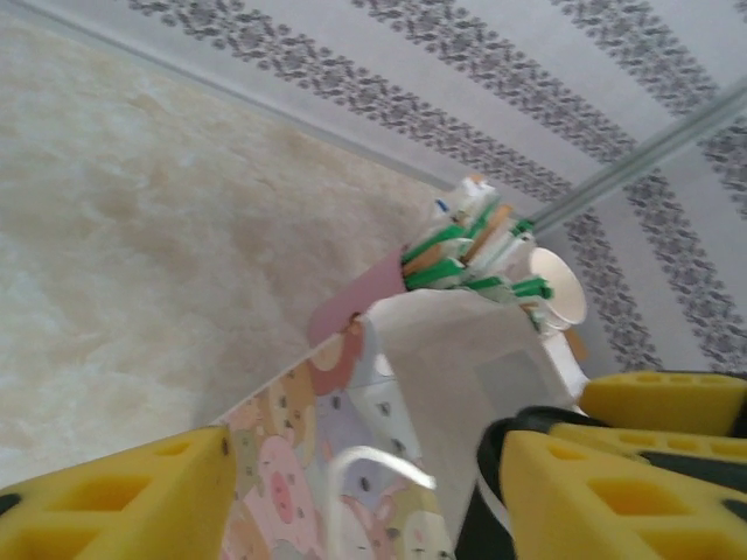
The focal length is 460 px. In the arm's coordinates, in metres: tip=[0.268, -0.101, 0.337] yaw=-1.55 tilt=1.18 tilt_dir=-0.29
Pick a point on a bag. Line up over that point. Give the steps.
Bag: pixel (467, 362)
Spot straight below the gripper: (78, 555)
Offset right in the image ≈ 0.149 m
Offset up in the image ≈ 0.102 m
Image right, in the arm's axes = (cos(yaw), sin(yaw)) = (cos(-1.55), sin(-1.55)) = (0.021, -1.000)
Image up, in the arm's axes = (-sin(yaw), cos(yaw)) = (1.000, 0.021)
Move = offset right · image right + offset up · image up = 0.149 · (0.021, -1.000) + 0.102 · (1.000, 0.021) = (0.105, -0.147) m
Target = tip + move = (0.268, -0.101) + (0.105, -0.147) = (0.373, -0.248) m
Length of the move = √(0.105² + (-0.147)²) = 0.181 m
Lined up before the move (within 0.02 m)? 0.181 ≥ 0.02, so no
